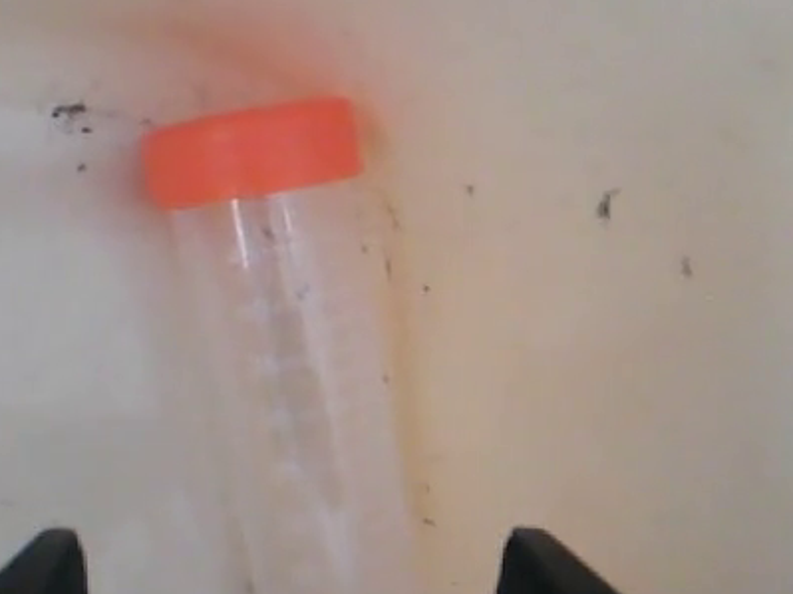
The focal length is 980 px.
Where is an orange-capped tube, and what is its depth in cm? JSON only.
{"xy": [279, 247], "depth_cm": 15.7}
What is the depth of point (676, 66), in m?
0.118
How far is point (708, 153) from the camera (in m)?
0.120
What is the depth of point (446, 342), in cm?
17.1
